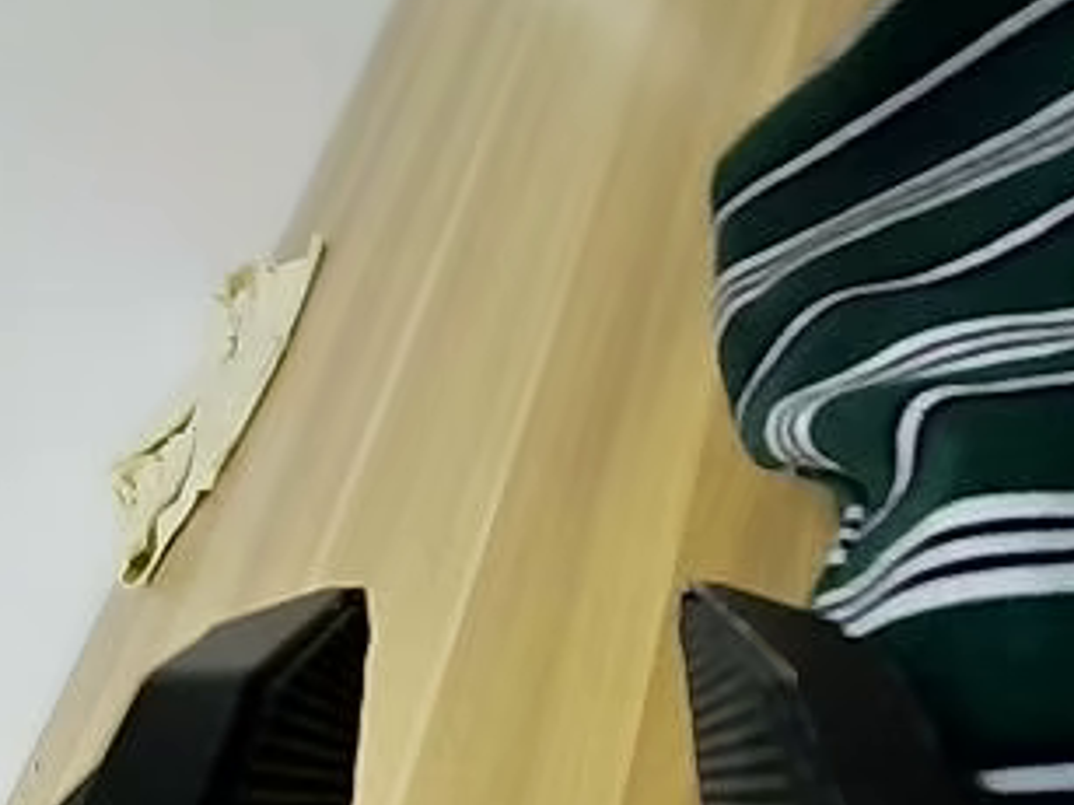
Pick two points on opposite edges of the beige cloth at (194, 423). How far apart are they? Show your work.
Actual span ~ 21.0 cm
Opposite edges: (123, 543), (292, 261)
Span in the image = sqrt((292 - 123)**2 + (543 - 261)**2) = 329 px
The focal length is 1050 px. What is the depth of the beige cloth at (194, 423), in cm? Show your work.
Depth = focal length * actual span / span in the image = 1050 * 21.0 / 329 = 67.0 cm
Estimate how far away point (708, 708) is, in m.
0.10
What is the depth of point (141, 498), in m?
0.68
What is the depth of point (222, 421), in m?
0.63
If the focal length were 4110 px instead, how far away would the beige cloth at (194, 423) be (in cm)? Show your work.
Depth = focal length * actual span / span in the image = 4110 * 21.0 / 329 = 262.3 cm
